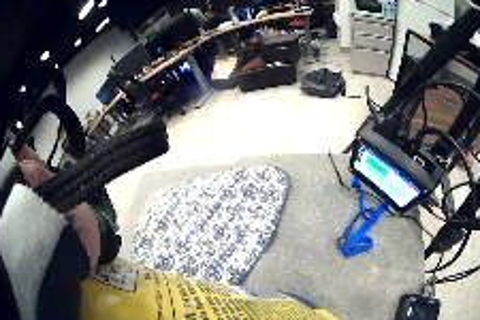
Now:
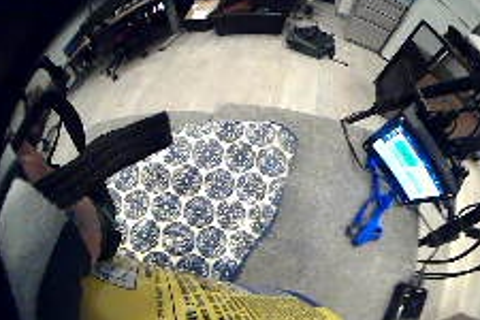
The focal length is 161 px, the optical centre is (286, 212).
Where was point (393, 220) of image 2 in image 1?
[387, 231]
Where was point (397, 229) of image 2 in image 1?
[394, 240]
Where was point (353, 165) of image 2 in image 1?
[340, 187]
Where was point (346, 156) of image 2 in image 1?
[334, 181]
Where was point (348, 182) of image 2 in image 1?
[337, 202]
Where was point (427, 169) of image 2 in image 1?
[397, 174]
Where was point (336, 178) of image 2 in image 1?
[325, 200]
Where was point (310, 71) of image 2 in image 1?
[327, 111]
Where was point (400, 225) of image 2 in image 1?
[396, 236]
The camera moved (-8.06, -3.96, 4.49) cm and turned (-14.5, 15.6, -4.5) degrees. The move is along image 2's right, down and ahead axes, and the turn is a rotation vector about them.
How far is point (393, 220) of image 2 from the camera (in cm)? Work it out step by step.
Match in image 1: (387, 231)
Lens distortion: too large to triangulate
Estimated depth ≈ 24.5 cm
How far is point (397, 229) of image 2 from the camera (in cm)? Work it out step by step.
Match in image 1: (394, 240)
Lens distortion: too large to triangulate
Estimated depth ≈ 24.4 cm
